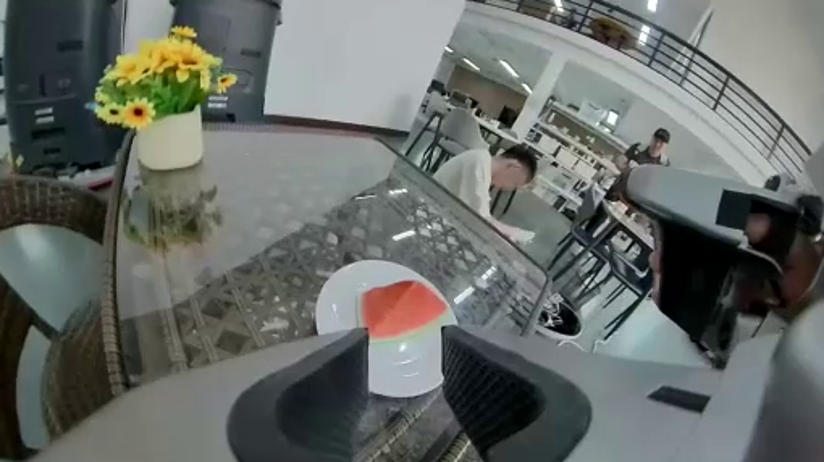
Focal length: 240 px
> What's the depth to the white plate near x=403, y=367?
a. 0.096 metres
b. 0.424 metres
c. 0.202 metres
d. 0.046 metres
c.
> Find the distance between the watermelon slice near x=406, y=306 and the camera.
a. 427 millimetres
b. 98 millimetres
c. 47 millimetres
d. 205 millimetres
d.
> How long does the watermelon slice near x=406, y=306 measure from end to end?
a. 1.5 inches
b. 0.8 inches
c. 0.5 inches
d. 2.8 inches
d.
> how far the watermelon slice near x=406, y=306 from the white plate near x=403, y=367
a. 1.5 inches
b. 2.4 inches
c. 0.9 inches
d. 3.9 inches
b.
